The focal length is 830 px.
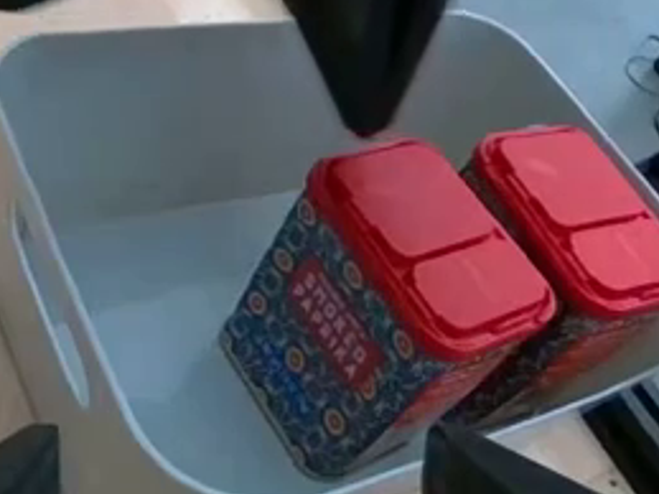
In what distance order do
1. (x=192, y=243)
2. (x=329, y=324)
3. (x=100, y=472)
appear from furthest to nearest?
(x=192, y=243)
(x=329, y=324)
(x=100, y=472)

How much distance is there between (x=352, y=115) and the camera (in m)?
0.22

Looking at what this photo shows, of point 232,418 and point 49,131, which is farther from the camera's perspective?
point 232,418

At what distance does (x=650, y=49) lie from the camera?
2.78m

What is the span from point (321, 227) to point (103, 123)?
0.08 m

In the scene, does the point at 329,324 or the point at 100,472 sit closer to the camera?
the point at 100,472

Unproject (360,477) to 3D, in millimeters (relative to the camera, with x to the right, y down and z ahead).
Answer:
(9, 71, 258)

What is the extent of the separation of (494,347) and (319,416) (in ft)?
0.19

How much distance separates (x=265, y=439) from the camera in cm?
25.9

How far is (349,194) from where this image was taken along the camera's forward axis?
22.1 centimetres

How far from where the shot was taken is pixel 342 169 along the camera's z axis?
8.90 inches

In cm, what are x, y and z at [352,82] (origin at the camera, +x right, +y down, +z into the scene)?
(0.4, -3.9, 20.5)

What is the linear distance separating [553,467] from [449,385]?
10.2 centimetres

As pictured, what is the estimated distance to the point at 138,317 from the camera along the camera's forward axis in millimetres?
268

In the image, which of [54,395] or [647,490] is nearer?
[54,395]

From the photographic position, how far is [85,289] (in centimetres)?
26.6

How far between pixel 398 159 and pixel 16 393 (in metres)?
0.13

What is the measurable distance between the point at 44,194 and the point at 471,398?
0.15 m

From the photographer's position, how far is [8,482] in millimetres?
78

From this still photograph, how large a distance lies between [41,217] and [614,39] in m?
2.77

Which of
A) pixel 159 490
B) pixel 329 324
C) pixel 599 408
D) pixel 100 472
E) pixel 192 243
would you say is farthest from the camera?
pixel 599 408

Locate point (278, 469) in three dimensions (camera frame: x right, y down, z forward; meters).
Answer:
(-0.016, 0.069, 0.254)

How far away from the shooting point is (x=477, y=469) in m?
0.09
